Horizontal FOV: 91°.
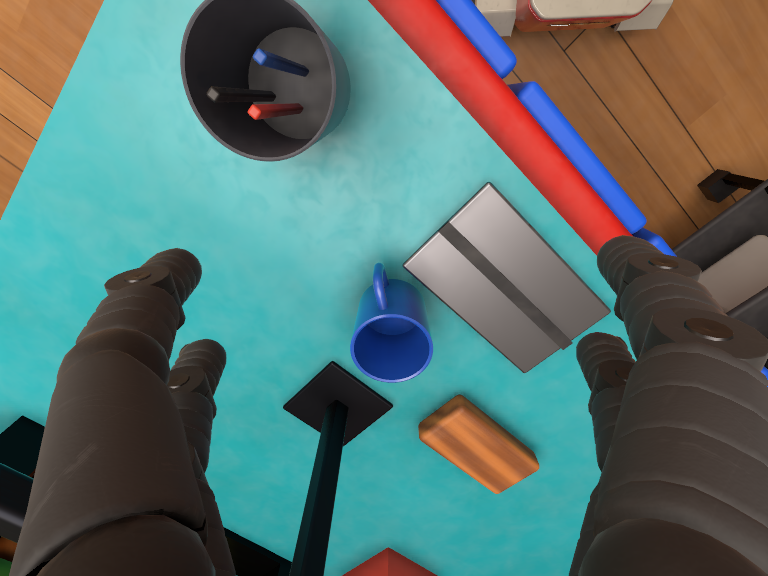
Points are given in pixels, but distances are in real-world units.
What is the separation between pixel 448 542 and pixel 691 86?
139.6 cm

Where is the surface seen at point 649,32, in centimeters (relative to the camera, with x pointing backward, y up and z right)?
(-106.9, 71.9, 74.7)

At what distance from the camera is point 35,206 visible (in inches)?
17.67

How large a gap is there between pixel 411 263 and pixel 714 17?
1.280 metres

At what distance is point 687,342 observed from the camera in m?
0.067

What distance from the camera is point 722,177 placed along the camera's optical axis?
3.900 feet

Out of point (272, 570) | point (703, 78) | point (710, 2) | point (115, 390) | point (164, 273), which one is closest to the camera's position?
point (115, 390)

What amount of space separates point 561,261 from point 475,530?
1.772 feet

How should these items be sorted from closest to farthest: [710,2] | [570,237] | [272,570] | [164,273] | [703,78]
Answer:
[164,273] < [570,237] < [272,570] < [710,2] < [703,78]

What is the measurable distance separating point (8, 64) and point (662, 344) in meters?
1.736

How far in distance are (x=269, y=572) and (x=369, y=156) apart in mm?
812

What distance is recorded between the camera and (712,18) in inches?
41.40

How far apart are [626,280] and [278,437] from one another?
0.607 m

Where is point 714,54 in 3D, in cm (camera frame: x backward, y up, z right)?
(-108.8, 66.9, 94.6)

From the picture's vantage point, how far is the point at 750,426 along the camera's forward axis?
0.166ft

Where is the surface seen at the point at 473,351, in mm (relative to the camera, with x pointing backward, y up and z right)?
(-525, -88, 124)

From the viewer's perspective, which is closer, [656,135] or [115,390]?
[115,390]

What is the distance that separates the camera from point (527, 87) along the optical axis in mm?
430

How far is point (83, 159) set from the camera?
0.424 m

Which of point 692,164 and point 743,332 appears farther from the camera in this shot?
point 692,164

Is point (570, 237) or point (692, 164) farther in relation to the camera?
point (692, 164)

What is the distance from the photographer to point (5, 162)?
4.173 feet

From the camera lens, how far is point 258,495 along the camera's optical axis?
2.205ft
